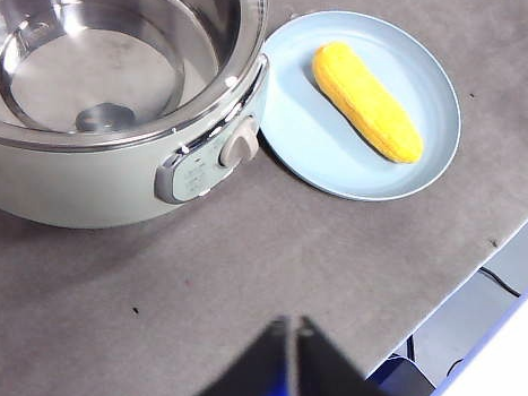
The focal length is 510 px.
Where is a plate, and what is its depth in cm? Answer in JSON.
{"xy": [308, 132], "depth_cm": 46.3}
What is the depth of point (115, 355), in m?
0.37
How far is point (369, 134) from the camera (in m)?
0.46
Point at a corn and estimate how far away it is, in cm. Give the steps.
Pixel: (343, 75)
Opposite edges: (318, 49), (418, 159)
Size in pixels = √((418 − 318)² + (159 − 49)²) = 149 px
Real size ≈ 13.5 cm
Depth = focal length × real size ÷ size in pixels = 510 × 13.5 ÷ 149 = 46.2 cm
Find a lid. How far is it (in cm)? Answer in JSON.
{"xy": [119, 59], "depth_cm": 41.9}
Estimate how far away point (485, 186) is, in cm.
48.6
